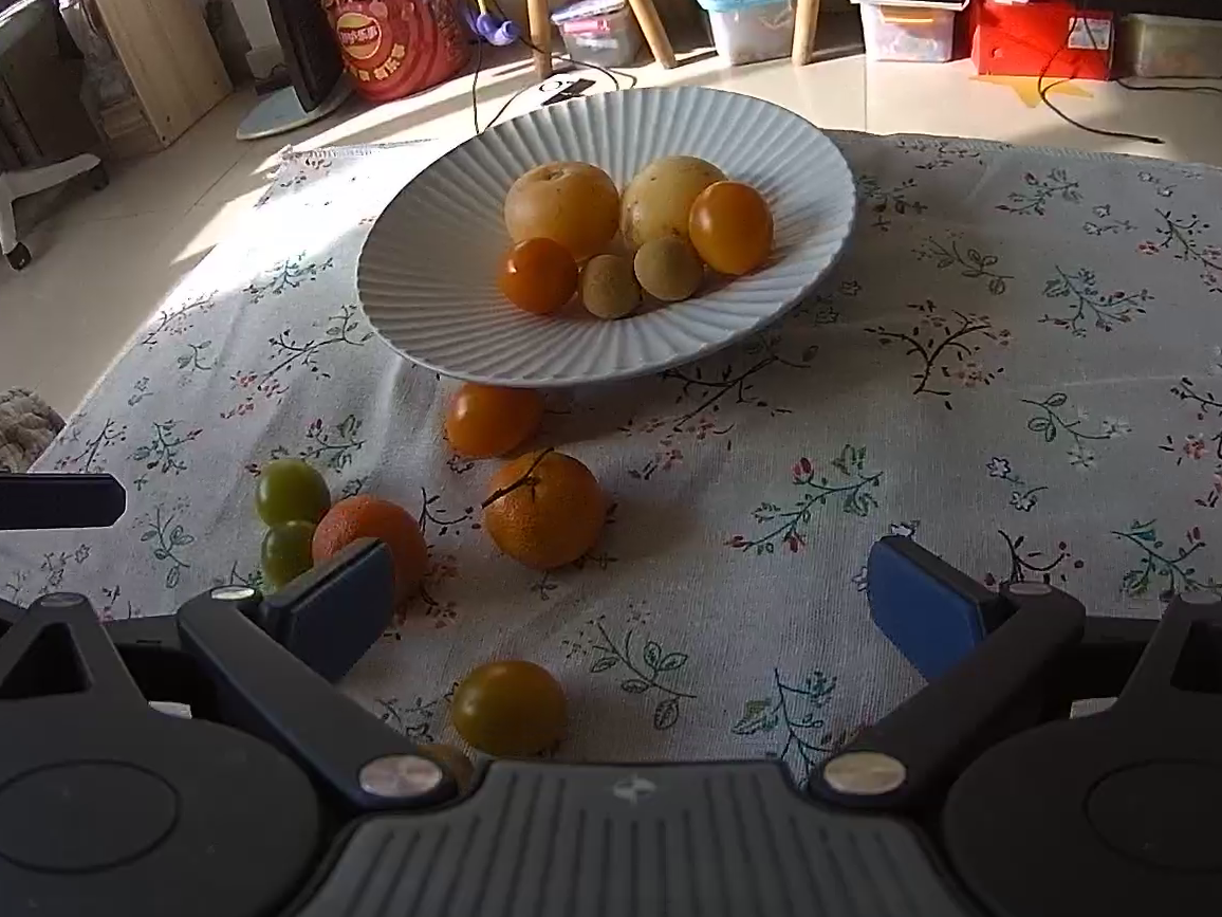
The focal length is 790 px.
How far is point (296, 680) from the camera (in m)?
0.066
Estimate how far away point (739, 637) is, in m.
0.214
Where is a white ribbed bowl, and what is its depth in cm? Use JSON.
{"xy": [425, 322], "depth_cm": 29.9}
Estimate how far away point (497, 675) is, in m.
0.198
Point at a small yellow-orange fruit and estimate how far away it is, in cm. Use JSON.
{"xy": [508, 704], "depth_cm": 19.3}
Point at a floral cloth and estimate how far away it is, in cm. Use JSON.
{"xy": [1114, 385], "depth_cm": 24.7}
